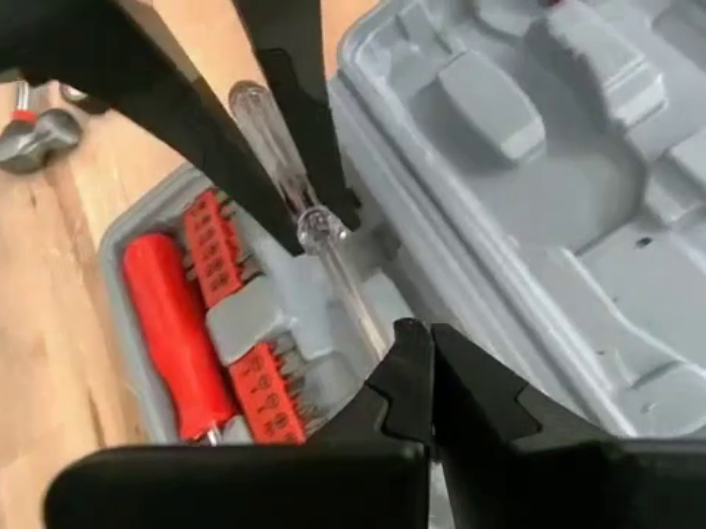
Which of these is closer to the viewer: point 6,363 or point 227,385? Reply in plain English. Point 227,385 is closer to the camera.
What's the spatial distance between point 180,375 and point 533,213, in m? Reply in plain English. Approximately 0.134 m.
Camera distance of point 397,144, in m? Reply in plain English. I'd say 0.158 m.
